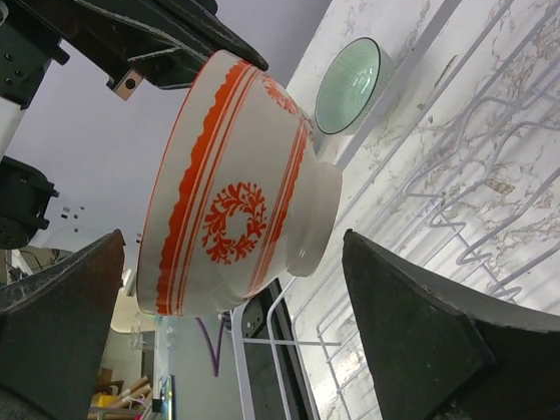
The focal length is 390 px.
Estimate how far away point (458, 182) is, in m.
0.340
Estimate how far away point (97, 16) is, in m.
0.191
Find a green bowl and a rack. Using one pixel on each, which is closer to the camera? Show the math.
Green bowl: pixel (358, 75), depth ≈ 47.6 cm
Rack: pixel (450, 205), depth ≈ 34.1 cm
Comparison: 34.1 < 47.6
Closer: rack
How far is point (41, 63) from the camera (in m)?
0.283
